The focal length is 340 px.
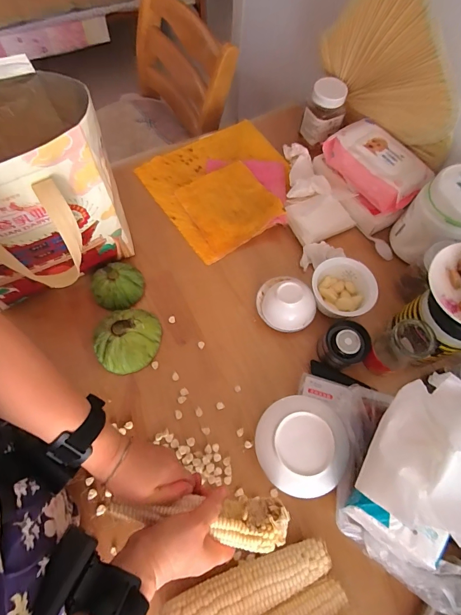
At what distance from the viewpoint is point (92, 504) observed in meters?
0.457

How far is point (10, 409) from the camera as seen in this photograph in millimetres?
299

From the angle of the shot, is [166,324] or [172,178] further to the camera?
[172,178]

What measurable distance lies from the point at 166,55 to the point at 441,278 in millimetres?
1069

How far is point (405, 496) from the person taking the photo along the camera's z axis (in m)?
0.322

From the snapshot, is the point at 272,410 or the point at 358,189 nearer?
the point at 272,410

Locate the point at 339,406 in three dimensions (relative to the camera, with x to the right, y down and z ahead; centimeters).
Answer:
(14.8, 13.4, 45.3)

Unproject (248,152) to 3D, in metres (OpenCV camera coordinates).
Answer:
(0.038, -0.334, 0.722)

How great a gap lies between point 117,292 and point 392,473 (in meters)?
0.449

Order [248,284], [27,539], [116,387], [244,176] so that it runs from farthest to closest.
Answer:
[244,176] > [248,284] > [116,387] > [27,539]

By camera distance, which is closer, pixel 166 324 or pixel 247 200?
pixel 166 324

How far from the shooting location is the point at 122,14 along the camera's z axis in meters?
1.655

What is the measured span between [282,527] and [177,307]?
35.1 centimetres

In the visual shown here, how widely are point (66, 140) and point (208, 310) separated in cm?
31.2

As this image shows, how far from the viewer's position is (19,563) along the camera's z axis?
0.279 metres

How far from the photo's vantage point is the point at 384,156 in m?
0.598

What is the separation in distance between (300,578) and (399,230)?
542 mm

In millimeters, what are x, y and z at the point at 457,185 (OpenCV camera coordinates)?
(340, -183, 501)

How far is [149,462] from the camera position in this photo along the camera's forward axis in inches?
14.31

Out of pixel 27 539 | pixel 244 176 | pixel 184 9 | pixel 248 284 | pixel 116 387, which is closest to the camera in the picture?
pixel 27 539

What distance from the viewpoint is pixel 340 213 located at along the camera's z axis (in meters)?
0.591

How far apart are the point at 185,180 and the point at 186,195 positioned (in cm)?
4.0

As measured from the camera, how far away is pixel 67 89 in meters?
0.444
